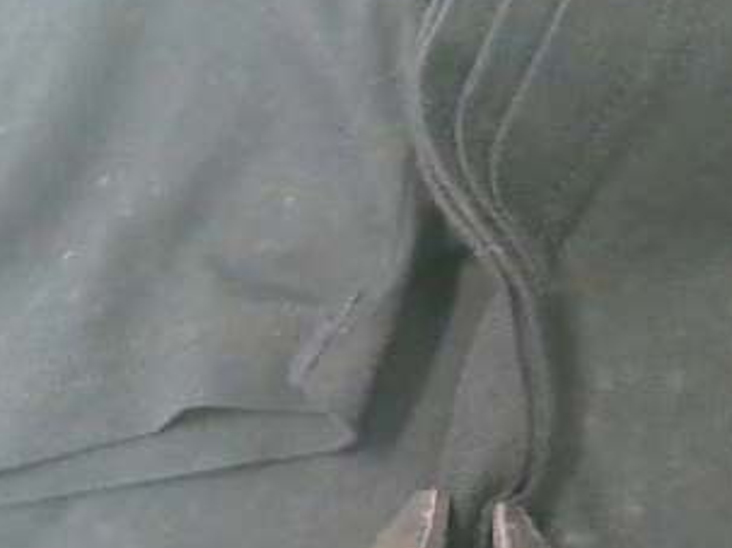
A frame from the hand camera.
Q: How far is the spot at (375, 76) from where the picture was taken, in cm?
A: The depth of the spot at (375, 76) is 19.1 centimetres.
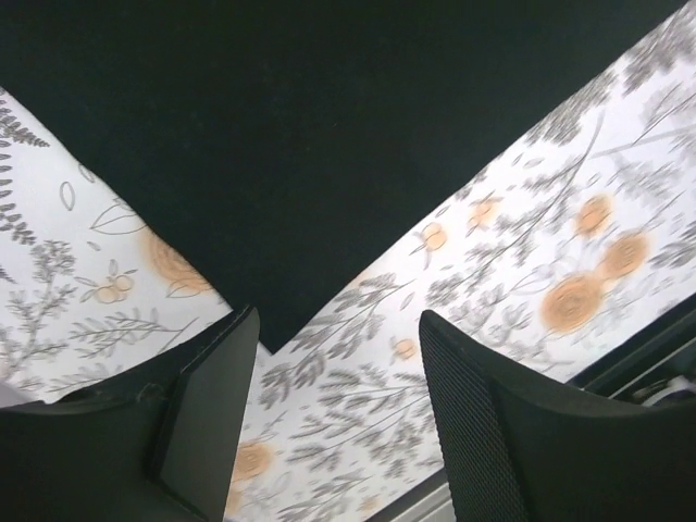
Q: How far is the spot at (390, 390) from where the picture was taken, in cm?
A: The depth of the spot at (390, 390) is 26.0 centimetres.
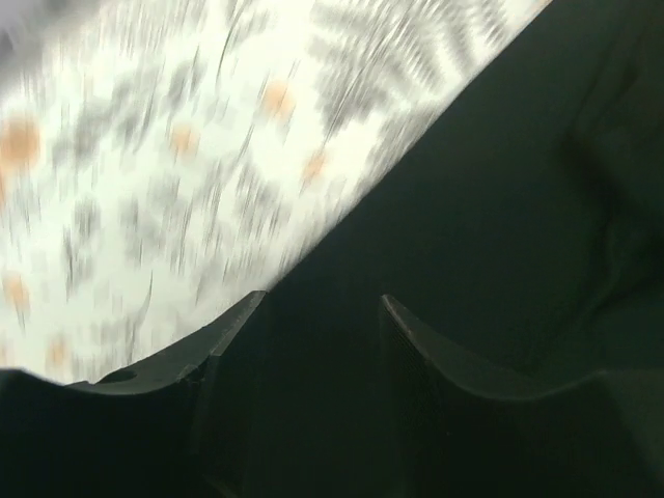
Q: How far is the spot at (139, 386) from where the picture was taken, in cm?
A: The depth of the spot at (139, 386) is 6.5 centimetres.
